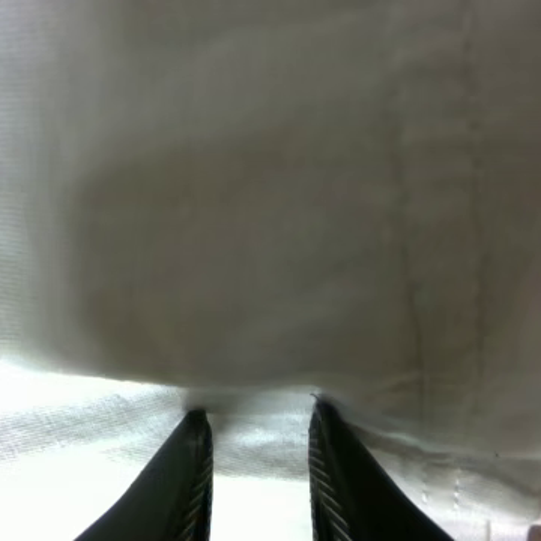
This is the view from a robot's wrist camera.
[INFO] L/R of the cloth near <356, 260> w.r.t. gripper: right
